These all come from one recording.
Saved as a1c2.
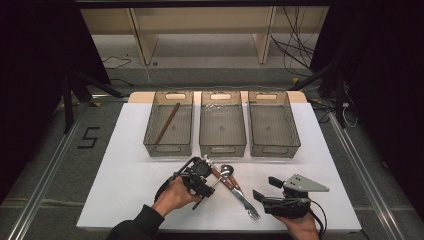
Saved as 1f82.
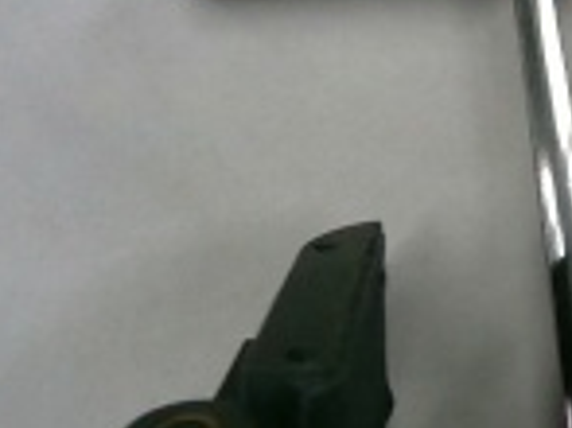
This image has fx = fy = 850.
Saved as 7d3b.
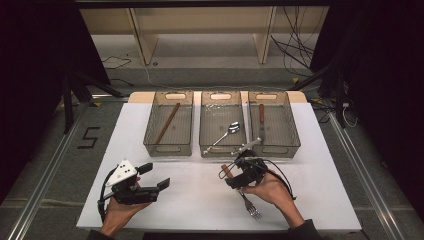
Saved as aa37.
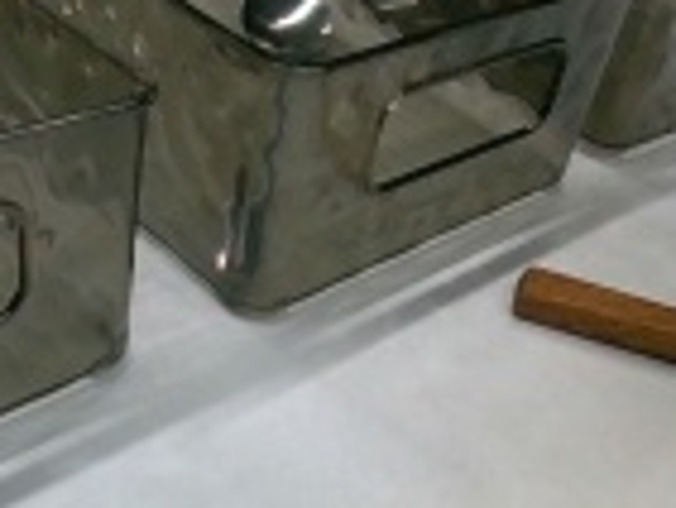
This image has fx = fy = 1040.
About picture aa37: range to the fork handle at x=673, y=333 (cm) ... 29.9
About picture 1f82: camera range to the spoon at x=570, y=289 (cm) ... 10.8
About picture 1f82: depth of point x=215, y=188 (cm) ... 12.3
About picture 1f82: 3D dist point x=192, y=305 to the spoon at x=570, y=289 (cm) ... 5.2
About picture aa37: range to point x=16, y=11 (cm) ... 25.3
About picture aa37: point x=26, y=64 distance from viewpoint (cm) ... 25.9
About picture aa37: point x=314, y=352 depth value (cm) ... 28.1
